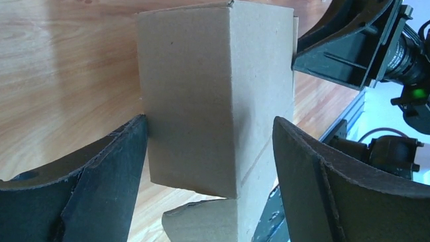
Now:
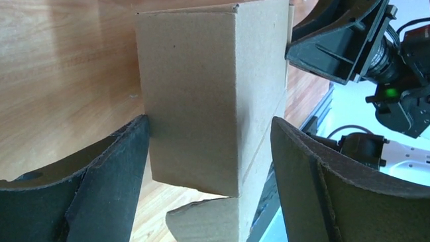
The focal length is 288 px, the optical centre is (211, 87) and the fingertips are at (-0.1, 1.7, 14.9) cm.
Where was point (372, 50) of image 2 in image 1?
[388, 53]
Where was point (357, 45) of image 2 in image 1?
[370, 50]
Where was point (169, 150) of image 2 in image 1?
[167, 150]
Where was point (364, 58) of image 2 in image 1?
[379, 63]
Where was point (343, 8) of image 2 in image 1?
[355, 11]
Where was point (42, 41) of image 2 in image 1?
[56, 51]
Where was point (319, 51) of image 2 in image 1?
[328, 59]
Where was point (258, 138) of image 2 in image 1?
[260, 142]
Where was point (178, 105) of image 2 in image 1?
[176, 103]
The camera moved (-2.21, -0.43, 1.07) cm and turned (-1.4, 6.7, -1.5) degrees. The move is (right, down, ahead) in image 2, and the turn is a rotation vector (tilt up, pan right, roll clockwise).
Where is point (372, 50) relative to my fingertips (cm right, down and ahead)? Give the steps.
Same point in image 1: (388, 53)
Lens distortion: small
Without the rotation = (388, 53) rotated by (1.4, -6.7, 1.5) degrees = (346, 52)
Disparity in x = 346 − 372 = -26 px
Pixels from centre = 346 − 211 = 135 px
Depth = (focal length × move right − pixels from centre × move ahead) ÷ disparity = (288 × (-2.21) − 135 × 1.07) ÷ (-26) = (-636.48 − 144.45) ÷ (-26) = -780.93 ÷ (-26) = 30.0 cm
Right of the camera ≈ 17.0 cm
Down from the camera ≈ -3.9 cm
From the fingertips = (right, down, depth) − fingertips = (17.0, -3.9, 30.0) − (-0.1, 1.7, 14.9) = (17.1, -5.6, 15.1) cm
If I closed now, would that point be between the fingertips? no
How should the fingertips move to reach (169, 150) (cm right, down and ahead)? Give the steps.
Same point in image 1: (167, 150)
Lens distortion: small
Without the rotation = (167, 150) rotated by (1.4, -6.7, 1.5) degrees = (130, 143)
Disparity in x = 130 − 169 = -39 px
Pixels from centre = 130 − 211 = -81 px
Depth = (focal length × move right − pixels from centre × move ahead) ÷ disparity = (288 × (-2.21) − (-81) × 1.07) ÷ (-39) = (-636.48 − (-86.67)) ÷ (-39) = -549.81 ÷ (-39) = 14.1 cm
Right of the camera = (x − centre x) × depth ÷ focal length = (169 − 211) × 14.1 ÷ 288 = -2.1 cm
Down from the camera = (y − centre y) × depth ÷ focal length = (150 − 87) × 14.1 ÷ 288 = 3.1 cm
From the fingertips = (right, down, depth) − fingertips = (-2.1, 3.1, 14.1) − (-0.1, 1.7, 14.9) = (-2.0, 1.4, -0.8) cm
If I closed now, would that point be between the fingertips? yes
